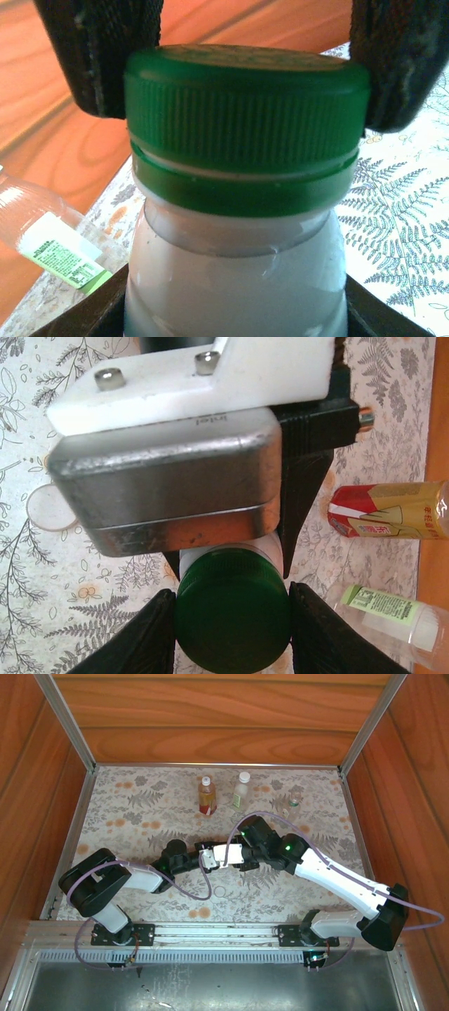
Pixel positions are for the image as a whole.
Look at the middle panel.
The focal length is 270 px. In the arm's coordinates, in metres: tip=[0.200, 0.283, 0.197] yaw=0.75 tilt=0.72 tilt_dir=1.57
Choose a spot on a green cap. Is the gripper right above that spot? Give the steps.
Green cap: pixel (233, 614)
Going straight down, the gripper lands at: (231, 599)
Error right in the image ≈ -0.006 m
Error up in the image ≈ -0.001 m
Image right, in the arm's axes = (cos(yaw), sin(yaw)) = (cos(0.75), sin(0.75)) = (0.732, 0.682)
Image up, in the arm's axes = (-sin(yaw), cos(yaw)) = (-0.682, 0.732)
Move = error right * image right + error up * image up = -0.006 * (0.732, 0.682) + (-0.001) * (-0.682, 0.732) = (-0.004, -0.005) m
New position = tip + move = (0.200, 0.283) + (-0.004, -0.005) = (0.196, 0.278) m
Distance to move = sqrt((-0.004)^2 + (-0.005)^2) = 0.006 m
Lined up (within 0.02 m)? 0.006 < 0.02, so yes
